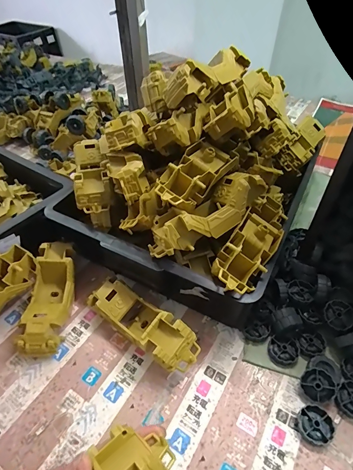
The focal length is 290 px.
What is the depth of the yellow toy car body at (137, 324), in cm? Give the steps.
Endpoints: (100, 286), (195, 362)
Real span ≈ 16.3 cm
Span in pixels = √((195 - 100)² + (362 - 286)²) = 122 px
Distance from the camera = focal length · real span / span in pixels = 290 · 16.3 / 122 = 38.7 cm
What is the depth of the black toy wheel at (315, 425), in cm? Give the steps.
Endpoints: (316, 405), (316, 446)
Real span ≈ 4.7 cm
Span in pixels = 446 - 405 = 41 px
Distance from the camera = focal length · real span / span in pixels = 290 · 4.7 / 41 = 33.2 cm
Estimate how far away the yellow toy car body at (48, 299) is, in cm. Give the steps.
Endpoints: (64, 243), (35, 356)
Real span ≈ 16.9 cm
Span in pixels = √((64 - 35)² + (356 - 243)²) = 117 px
Distance from the camera = focal length · real span / span in pixels = 290 · 16.9 / 117 = 41.9 cm
